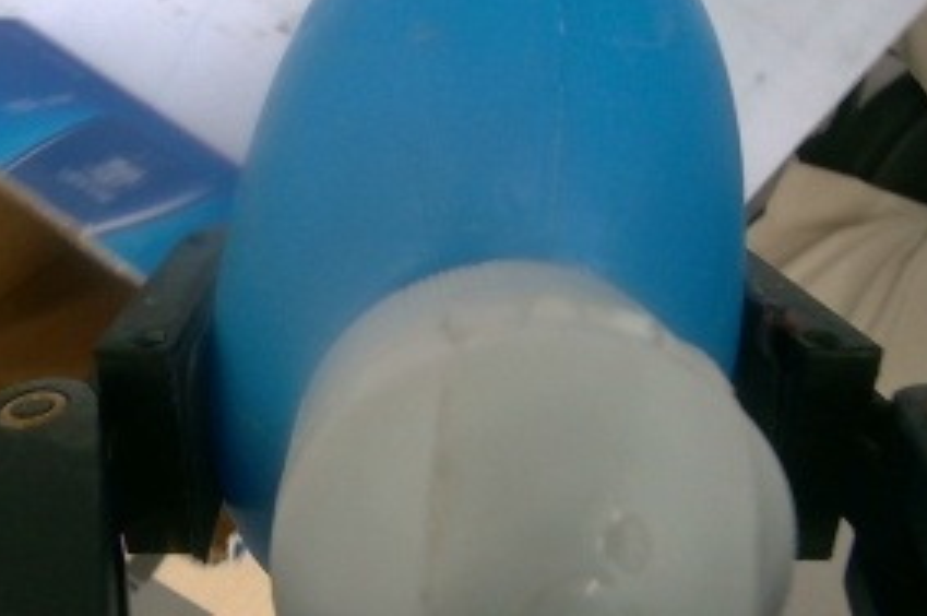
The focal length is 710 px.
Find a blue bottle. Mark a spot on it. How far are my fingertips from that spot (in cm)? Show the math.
Where the fingertips would meet: pixel (445, 265), depth ≈ 11.2 cm
Blue bottle: pixel (499, 126), depth ≈ 7.7 cm
Ahead = object depth − fingertip depth = 7.7 − 11.2 = -3.5 cm
Right of the fingertips ≈ 0.2 cm
Down from the fingertips ≈ -1.7 cm
Straight-line distance = √(ahead² + right² + down²) = √((-3.5)² + 0.2² + (-1.7)²) = 3.9 cm
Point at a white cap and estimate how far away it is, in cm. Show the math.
Pixel: (532, 473)
Edge pixels: (291, 440), (760, 436)
Span in the image = √((760 − 291)² + (440 − 436)²) = 469 px
True span ≈ 3.9 cm
Distance = focal length × true span / span in the image = 710 × 3.9 / 469 = 5.9 cm
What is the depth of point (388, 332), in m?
0.064
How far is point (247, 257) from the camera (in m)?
0.085
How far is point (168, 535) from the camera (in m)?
0.081
